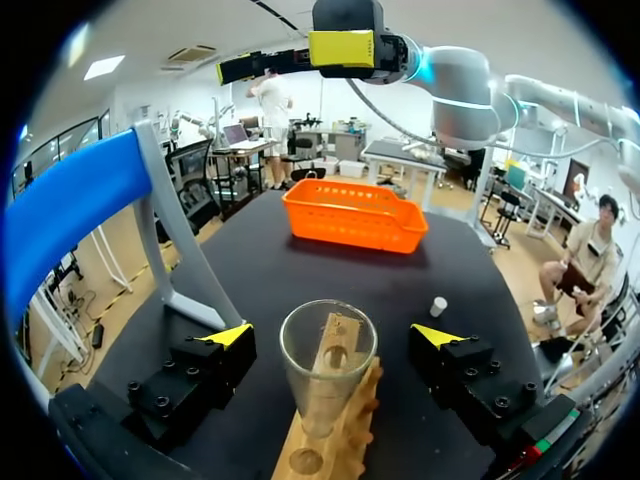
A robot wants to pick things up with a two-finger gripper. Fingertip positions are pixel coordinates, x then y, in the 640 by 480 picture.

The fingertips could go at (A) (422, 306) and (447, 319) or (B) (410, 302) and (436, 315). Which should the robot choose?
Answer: A

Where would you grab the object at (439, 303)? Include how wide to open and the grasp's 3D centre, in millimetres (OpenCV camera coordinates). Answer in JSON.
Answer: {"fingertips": [[424, 304], [446, 317]], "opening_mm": 43, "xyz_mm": [165, 96, 294]}

